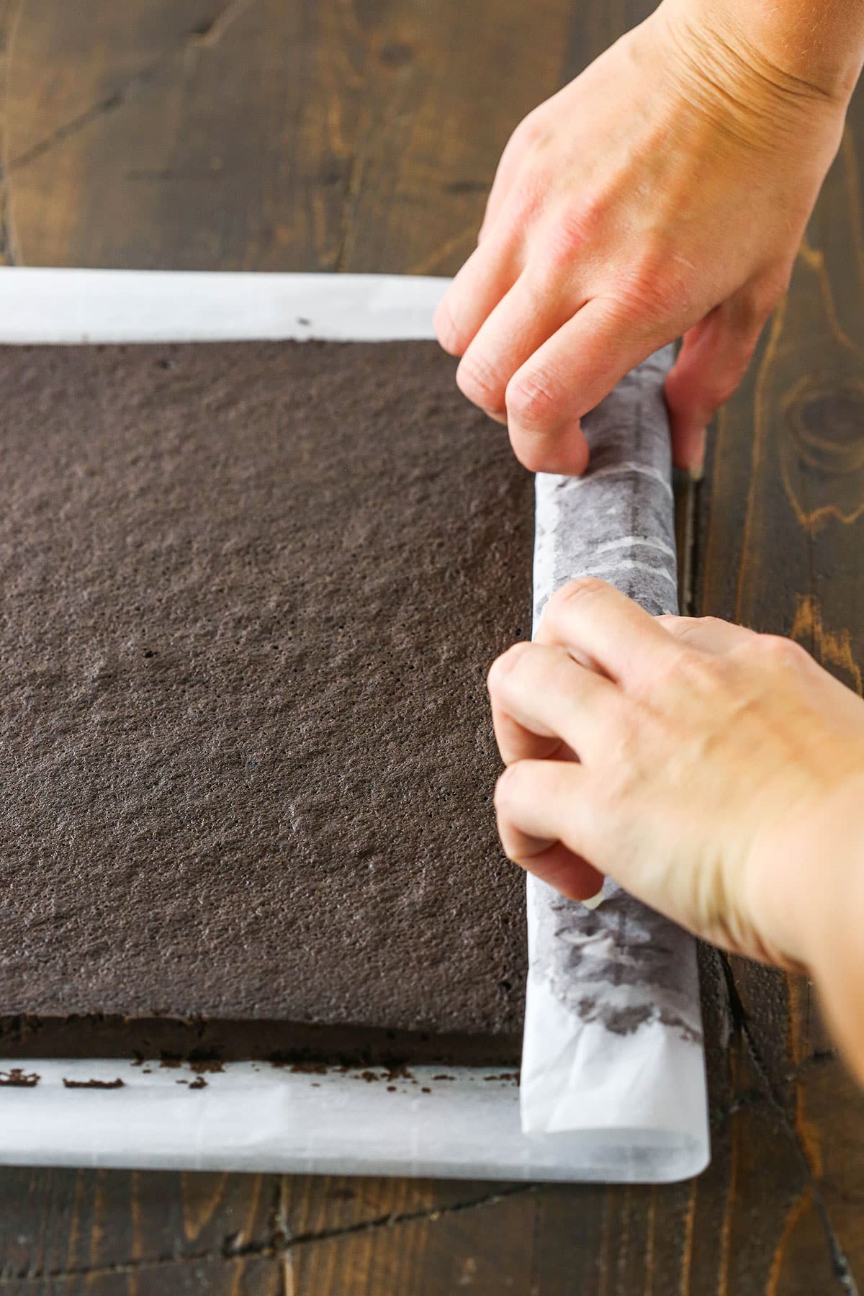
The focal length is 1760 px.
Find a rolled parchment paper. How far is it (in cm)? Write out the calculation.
Location: (618, 944)
Edges: (625, 1171), (631, 374)
Size in pixels = √((631 - 625)² + (1171 - 374)²) = 797 px
Physical size ≈ 26.0 cm
Distance from the camera = focal length · physical size / size in pixels = 1760 · 26.0 / 797 = 57.4 cm
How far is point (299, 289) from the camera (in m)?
0.811
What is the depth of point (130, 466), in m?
0.739
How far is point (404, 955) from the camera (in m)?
0.598
